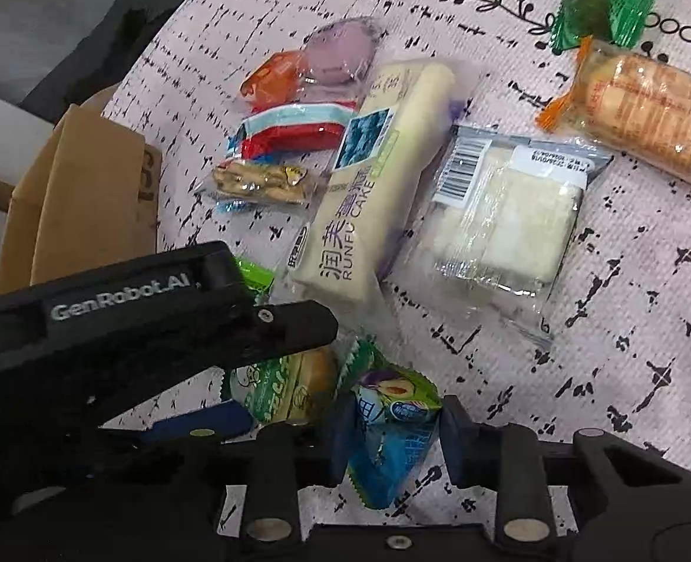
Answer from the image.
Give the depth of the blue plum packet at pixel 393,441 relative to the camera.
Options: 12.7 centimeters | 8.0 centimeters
12.7 centimeters
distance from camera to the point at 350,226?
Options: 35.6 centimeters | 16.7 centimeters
16.7 centimeters
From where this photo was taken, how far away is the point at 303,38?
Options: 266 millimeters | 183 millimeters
266 millimeters
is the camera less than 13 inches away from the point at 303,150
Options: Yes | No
Yes
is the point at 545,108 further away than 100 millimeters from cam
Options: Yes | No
Yes
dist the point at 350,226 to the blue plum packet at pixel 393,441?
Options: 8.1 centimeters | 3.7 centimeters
8.1 centimeters
